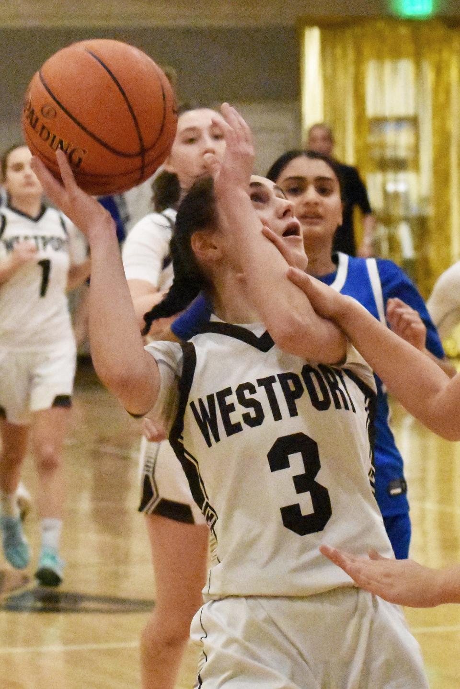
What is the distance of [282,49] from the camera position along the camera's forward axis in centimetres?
2623

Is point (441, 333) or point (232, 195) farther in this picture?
point (441, 333)

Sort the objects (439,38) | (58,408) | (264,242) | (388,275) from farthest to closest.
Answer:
(439,38), (58,408), (388,275), (264,242)

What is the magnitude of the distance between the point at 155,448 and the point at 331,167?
0.87 meters

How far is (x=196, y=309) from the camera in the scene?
4895 millimetres

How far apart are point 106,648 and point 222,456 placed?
3886 millimetres

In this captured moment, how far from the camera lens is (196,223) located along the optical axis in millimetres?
4113

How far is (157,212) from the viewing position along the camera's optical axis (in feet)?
20.5

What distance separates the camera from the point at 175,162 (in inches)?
245

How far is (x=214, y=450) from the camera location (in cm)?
376

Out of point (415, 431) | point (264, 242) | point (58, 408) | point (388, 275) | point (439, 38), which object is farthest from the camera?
point (439, 38)

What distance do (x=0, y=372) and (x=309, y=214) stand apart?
16.1 ft

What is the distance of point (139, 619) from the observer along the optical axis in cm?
815

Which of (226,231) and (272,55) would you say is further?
(272,55)

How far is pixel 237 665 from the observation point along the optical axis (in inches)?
140

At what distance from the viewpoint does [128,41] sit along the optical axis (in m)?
25.9

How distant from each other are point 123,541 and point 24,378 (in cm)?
102

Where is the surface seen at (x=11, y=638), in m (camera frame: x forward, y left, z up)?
(7.75, 0.76, -1.02)

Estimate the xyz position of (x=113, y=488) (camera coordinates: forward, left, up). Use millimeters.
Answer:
(13633, 713, -880)

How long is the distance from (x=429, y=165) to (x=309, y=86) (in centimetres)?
170

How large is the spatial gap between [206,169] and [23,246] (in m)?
4.05

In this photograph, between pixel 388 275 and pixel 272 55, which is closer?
pixel 388 275

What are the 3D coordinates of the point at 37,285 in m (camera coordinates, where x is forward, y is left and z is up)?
(10.54, 0.91, 0.28)
